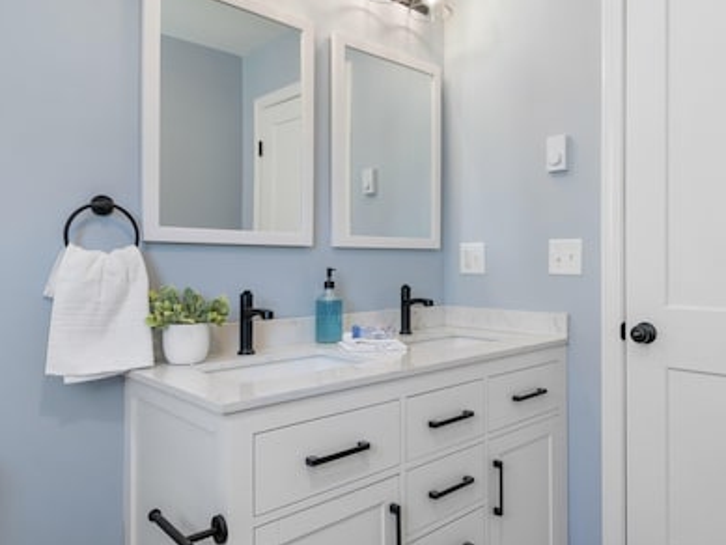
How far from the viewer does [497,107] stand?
2.01m

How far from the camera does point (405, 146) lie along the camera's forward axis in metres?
2.08

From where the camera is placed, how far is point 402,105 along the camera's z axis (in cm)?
206

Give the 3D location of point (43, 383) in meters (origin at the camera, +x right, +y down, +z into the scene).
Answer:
(-0.73, 0.26, 1.34)

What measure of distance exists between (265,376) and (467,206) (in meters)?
1.08

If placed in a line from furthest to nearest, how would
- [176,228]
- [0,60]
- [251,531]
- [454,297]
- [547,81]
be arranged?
[454,297] → [547,81] → [176,228] → [0,60] → [251,531]

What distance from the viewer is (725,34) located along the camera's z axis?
1.42m

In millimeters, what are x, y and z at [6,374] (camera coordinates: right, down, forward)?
(-785, 225, 1298)

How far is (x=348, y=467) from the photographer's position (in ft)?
3.93

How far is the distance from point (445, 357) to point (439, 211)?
88cm

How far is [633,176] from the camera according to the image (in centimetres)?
161

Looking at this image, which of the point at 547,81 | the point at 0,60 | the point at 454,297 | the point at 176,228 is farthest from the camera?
the point at 454,297

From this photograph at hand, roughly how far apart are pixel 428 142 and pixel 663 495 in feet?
4.83

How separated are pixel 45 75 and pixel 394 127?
1.11 m

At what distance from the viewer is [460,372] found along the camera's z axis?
4.68ft

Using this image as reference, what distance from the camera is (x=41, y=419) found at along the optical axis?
4.40ft

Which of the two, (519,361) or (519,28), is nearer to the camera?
(519,361)

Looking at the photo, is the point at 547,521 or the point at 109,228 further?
the point at 547,521

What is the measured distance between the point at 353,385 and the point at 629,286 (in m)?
0.98

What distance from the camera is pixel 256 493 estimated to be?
1059 mm

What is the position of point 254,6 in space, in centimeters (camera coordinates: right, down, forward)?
(-31, -79, 163)

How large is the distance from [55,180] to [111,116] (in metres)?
0.21

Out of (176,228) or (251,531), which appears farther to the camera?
(176,228)
